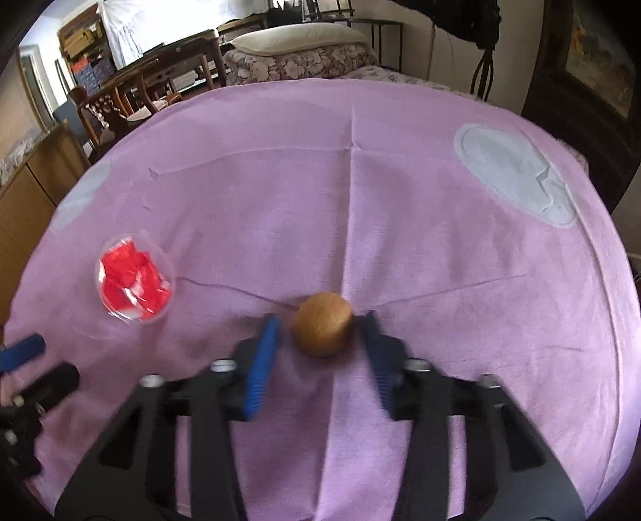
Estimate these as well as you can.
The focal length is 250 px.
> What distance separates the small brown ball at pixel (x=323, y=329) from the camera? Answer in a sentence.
The z-distance from the camera to the small brown ball at pixel (x=323, y=329) is 10.8 centimetres.
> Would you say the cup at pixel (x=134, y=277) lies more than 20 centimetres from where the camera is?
No
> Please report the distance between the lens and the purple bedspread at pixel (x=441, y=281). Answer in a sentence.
The depth at the purple bedspread at pixel (x=441, y=281) is 12.6 centimetres.
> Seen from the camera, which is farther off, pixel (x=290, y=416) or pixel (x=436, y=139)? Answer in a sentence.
Comparing pixel (x=290, y=416) with pixel (x=436, y=139), the object at greater depth is pixel (x=436, y=139).
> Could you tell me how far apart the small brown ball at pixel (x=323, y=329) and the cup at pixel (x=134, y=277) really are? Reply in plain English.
Straight-line distance, the small brown ball at pixel (x=323, y=329) to the cup at pixel (x=134, y=277): 11.3 centimetres.
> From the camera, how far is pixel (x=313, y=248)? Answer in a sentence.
In camera coordinates, pixel (x=313, y=248) has a depth of 14.4 centimetres.
